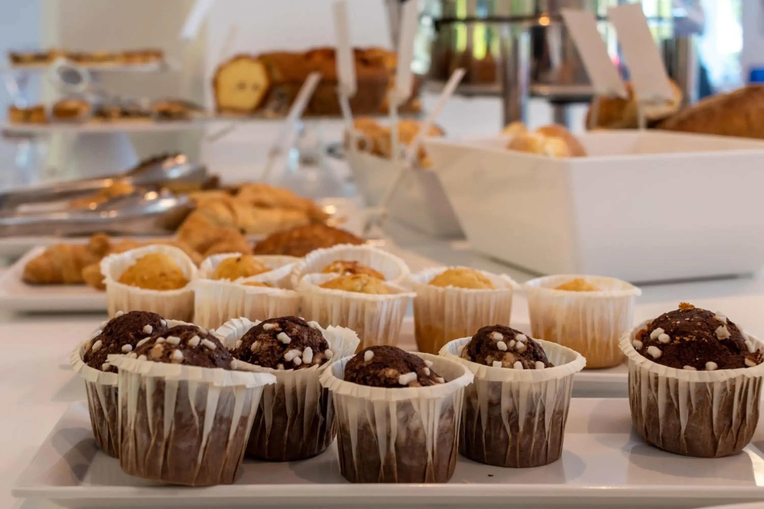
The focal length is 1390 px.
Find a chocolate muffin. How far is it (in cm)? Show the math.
Location: (291, 393)
Edges: (283, 316), (294, 460)
Apparent size = sqrt((294 - 283)**2 + (460 - 316)**2) = 144 px
Actual size ~ 7.4 cm
Distance from the camera = focal length * actual size / apparent size = 1390 * 7.4 / 144 = 71.4 cm
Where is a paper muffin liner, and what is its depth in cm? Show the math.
Location: (185, 420)
Edges: (119, 416), (250, 423)
Apparent size = sqrt((250 - 119)**2 + (423 - 416)**2) = 131 px
Actual size ~ 6.3 cm
Distance from the camera = focal length * actual size / apparent size = 1390 * 6.3 / 131 = 66.8 cm
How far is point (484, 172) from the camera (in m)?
1.057
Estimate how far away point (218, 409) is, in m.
0.667
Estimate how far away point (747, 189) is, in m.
0.993
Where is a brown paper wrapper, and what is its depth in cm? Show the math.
Location: (399, 426)
Edges: (338, 434), (460, 419)
Apparent size = sqrt((460 - 338)**2 + (434 - 419)**2) = 123 px
Actual size ~ 6.0 cm
Distance from the camera = focal length * actual size / apparent size = 1390 * 6.0 / 123 = 67.8 cm
